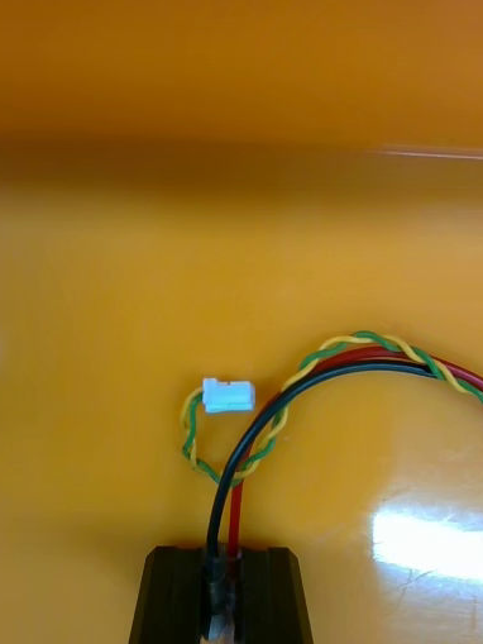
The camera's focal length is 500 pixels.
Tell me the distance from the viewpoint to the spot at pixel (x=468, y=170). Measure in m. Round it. 0.08 m
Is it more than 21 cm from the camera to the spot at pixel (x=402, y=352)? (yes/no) No
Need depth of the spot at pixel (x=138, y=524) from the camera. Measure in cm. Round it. 10 cm
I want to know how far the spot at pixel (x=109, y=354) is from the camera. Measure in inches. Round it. 3 in
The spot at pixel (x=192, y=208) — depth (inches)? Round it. 3 in
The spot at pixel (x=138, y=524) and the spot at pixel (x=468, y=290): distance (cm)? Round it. 8 cm
